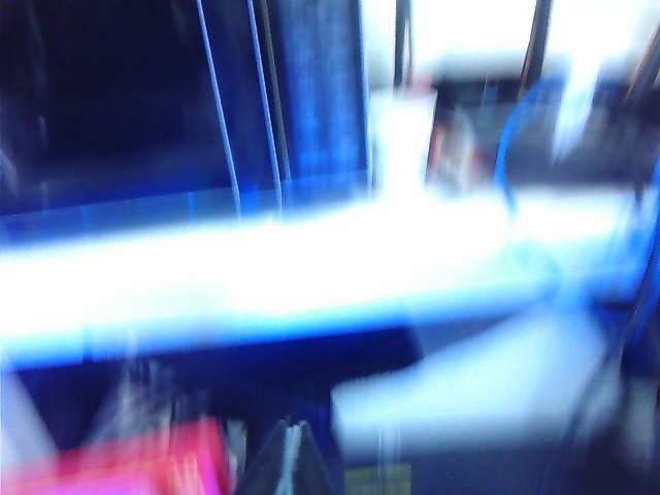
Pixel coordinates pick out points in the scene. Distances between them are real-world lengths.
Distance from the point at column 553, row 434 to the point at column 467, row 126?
35 cm
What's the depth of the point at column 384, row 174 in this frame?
45 cm
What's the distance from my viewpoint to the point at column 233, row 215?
43 cm
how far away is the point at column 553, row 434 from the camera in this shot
52 cm
